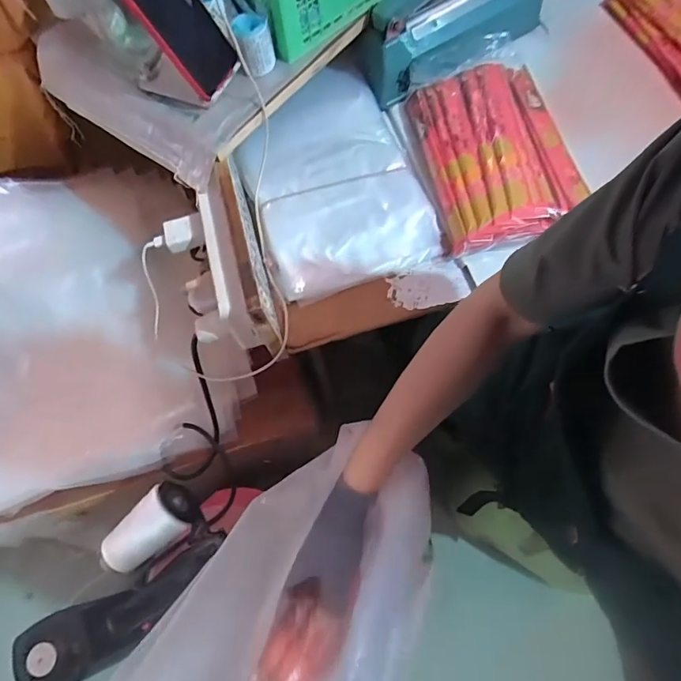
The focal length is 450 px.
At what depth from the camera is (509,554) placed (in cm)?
78.7

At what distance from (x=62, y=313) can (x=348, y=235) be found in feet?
1.52

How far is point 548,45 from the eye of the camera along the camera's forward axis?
25.96 inches

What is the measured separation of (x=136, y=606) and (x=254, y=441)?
24.2 cm

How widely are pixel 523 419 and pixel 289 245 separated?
1.157 ft

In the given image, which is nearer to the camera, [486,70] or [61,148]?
[486,70]

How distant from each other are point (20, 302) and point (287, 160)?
0.46 m

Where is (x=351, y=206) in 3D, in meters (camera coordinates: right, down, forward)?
(0.013, -0.169, 0.563)

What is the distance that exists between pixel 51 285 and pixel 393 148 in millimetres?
552

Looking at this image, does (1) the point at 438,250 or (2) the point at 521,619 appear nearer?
(1) the point at 438,250

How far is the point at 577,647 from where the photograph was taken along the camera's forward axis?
63.7cm

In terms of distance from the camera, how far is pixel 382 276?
21.79 inches

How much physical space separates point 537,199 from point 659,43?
33.8 cm

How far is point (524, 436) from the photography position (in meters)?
0.51

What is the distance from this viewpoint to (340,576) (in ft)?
1.27

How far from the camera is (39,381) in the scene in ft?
2.12

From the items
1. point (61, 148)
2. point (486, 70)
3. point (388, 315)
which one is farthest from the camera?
point (61, 148)

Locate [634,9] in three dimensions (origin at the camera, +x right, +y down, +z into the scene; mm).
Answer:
(420, -472, 636)

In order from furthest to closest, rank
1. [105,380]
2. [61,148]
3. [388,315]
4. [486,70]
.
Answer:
[61,148] > [105,380] > [486,70] > [388,315]

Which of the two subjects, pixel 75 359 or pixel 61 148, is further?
pixel 61 148

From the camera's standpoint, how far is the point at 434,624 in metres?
0.66

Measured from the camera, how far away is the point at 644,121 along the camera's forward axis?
0.62 metres

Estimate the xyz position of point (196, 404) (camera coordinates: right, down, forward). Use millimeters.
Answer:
(-208, 93, 641)
